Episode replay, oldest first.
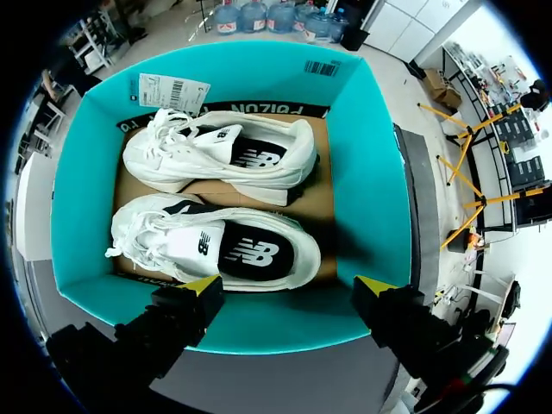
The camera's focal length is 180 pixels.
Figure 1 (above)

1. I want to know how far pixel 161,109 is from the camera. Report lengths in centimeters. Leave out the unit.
16.2
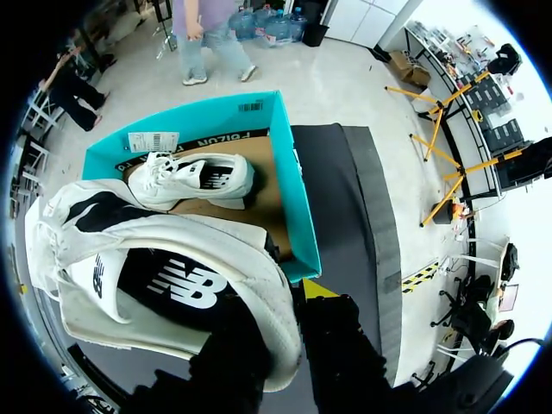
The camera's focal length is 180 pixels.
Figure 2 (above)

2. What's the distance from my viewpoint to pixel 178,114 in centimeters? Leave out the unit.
22.5
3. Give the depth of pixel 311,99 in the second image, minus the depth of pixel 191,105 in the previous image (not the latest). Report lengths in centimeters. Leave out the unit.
107.6
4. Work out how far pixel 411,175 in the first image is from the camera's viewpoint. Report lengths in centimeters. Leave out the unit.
31.6
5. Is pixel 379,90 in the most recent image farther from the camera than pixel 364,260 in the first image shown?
Yes.
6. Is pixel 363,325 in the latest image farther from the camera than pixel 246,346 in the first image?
Yes.
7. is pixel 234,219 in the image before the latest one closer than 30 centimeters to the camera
Yes.
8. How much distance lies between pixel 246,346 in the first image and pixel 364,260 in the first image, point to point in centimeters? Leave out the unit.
14.9
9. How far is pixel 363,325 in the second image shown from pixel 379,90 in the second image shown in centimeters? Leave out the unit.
212.5
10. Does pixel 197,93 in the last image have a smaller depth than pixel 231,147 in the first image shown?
No.
